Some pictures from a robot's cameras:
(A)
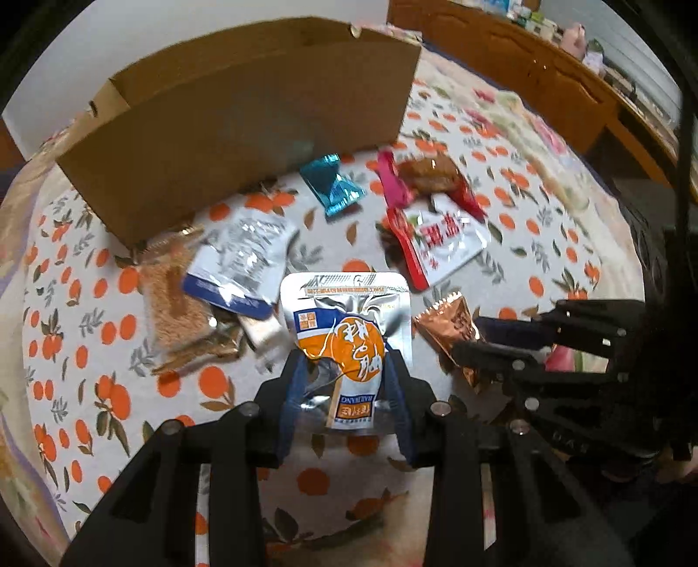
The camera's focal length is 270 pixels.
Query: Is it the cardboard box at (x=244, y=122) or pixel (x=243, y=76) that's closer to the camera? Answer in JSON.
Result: {"answer": "pixel (x=243, y=76)"}
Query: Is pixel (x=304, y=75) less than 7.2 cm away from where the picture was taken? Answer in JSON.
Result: {"answer": false}
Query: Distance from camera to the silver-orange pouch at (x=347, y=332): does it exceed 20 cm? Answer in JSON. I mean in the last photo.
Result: {"answer": false}
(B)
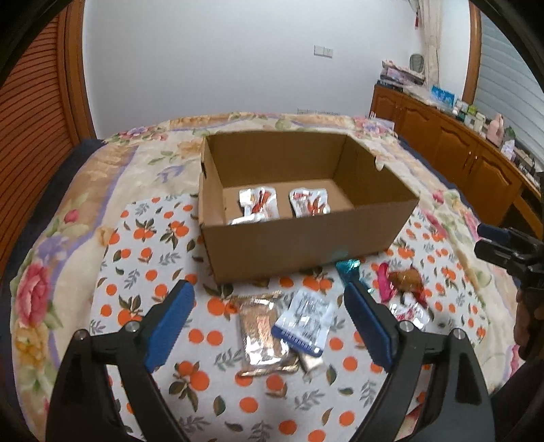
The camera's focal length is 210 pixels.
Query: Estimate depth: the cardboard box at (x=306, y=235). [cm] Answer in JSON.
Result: {"answer_cm": 23.7}
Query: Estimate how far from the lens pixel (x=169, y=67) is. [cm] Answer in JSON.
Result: {"answer_cm": 109.6}
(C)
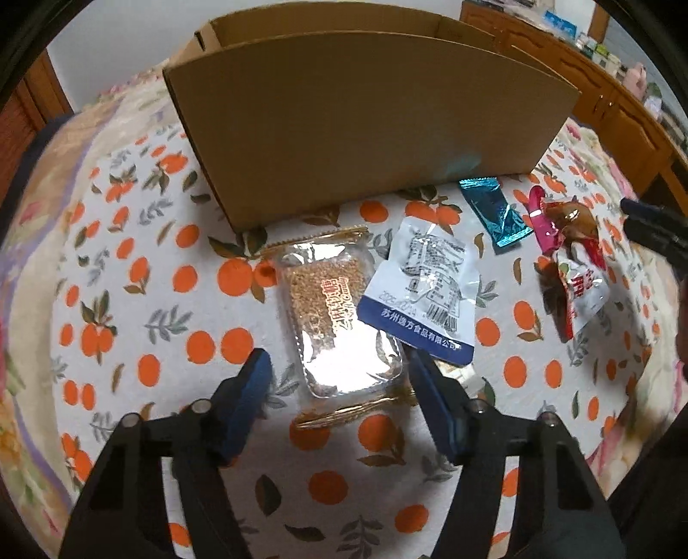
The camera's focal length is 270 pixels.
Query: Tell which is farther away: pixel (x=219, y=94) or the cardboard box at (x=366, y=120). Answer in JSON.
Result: {"answer": "cardboard box at (x=366, y=120)"}
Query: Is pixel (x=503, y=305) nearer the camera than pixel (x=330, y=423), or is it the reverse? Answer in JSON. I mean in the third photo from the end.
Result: {"answer": "pixel (x=330, y=423)"}
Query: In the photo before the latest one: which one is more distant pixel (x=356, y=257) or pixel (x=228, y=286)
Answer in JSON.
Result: {"answer": "pixel (x=356, y=257)"}
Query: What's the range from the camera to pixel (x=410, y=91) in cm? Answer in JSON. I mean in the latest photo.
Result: {"answer_cm": 10.5}
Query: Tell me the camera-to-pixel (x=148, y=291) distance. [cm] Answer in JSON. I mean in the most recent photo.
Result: {"answer_cm": 15.2}
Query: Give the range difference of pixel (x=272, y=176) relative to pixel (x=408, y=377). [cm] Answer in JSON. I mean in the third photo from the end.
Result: {"answer_cm": 13.1}
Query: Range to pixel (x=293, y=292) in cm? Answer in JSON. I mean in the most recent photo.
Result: {"answer_cm": 13.4}
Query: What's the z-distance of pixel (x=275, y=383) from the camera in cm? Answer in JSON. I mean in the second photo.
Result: {"answer_cm": 19.2}
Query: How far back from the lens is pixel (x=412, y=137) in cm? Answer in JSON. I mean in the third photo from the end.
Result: {"answer_cm": 28.6}
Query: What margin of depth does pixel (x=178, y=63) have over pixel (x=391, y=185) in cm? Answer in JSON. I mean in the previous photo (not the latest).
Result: {"answer_cm": 78.3}
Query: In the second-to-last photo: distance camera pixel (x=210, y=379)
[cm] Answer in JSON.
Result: {"answer_cm": 18.8}
